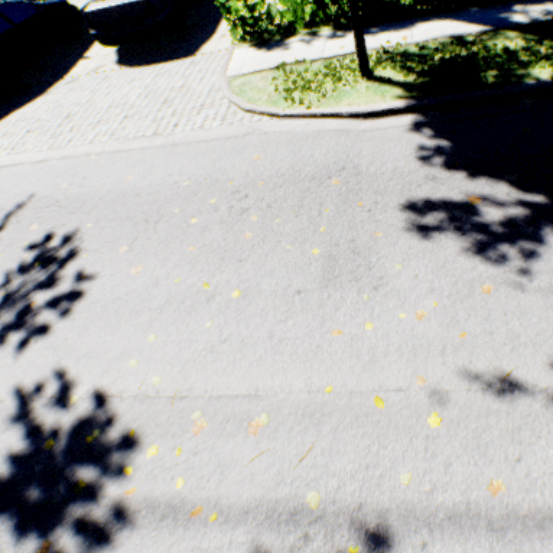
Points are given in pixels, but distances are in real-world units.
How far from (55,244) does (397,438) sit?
17.3 feet

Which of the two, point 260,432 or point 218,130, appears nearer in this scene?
point 260,432

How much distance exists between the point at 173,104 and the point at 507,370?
7.40 meters

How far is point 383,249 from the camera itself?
4.94 meters

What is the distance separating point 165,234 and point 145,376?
2.05m

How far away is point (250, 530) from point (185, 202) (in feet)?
13.8

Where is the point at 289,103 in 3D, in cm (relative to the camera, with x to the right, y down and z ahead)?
(24, -288, 741)

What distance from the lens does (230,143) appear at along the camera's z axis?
285 inches

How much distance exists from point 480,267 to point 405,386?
1.46 metres

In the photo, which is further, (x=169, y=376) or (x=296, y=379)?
(x=169, y=376)

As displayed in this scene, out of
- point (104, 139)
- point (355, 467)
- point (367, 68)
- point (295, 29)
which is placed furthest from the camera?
point (295, 29)

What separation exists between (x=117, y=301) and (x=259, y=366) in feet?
6.83

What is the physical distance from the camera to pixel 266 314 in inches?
191

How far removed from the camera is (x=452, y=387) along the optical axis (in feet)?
12.3

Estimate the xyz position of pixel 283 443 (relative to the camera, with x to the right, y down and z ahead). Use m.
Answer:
(0.09, 1.34, 3.95)

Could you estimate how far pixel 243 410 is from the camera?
4.25 meters

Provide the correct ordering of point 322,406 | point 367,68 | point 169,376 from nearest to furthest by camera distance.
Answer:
point 322,406 < point 169,376 < point 367,68

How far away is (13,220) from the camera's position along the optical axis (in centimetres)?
746

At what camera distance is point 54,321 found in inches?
226

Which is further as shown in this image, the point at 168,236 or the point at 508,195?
the point at 168,236

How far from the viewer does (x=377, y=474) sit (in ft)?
11.7

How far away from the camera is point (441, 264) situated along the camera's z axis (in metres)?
4.57

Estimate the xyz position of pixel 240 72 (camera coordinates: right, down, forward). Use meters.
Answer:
(-0.67, -3.95, 8.70)
